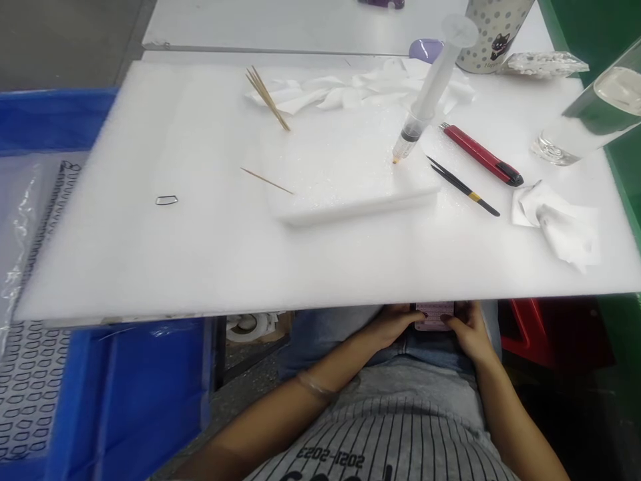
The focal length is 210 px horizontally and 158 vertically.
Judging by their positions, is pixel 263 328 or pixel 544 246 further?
pixel 263 328

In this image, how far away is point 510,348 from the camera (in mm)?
465

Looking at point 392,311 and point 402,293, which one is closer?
point 402,293

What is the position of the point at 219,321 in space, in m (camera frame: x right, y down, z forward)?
(-0.185, 0.217, 0.548)

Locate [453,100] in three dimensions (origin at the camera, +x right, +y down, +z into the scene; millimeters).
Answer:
(154, -232, 221)

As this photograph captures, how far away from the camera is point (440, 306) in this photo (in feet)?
1.03

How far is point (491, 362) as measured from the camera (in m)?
0.23

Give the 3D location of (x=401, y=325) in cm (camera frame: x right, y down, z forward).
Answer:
(10.9, 16.3, 28.8)

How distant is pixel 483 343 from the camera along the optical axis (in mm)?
243

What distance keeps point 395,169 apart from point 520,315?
58.7 cm

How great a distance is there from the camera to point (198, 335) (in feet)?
1.63

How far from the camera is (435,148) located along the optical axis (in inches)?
8.77

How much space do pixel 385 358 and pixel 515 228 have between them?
303 mm

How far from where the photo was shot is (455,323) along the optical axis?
10.48 inches

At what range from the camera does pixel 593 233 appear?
0.443 ft

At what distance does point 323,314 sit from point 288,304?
0.403 ft

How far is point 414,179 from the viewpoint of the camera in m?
0.18

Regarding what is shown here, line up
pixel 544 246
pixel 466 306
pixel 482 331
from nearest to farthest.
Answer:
pixel 544 246 < pixel 482 331 < pixel 466 306

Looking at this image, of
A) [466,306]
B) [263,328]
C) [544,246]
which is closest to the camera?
[544,246]

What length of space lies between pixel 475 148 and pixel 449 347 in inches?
15.43

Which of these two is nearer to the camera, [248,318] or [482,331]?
[482,331]

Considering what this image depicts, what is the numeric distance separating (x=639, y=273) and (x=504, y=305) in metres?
0.42

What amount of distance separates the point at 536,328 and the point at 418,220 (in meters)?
0.53
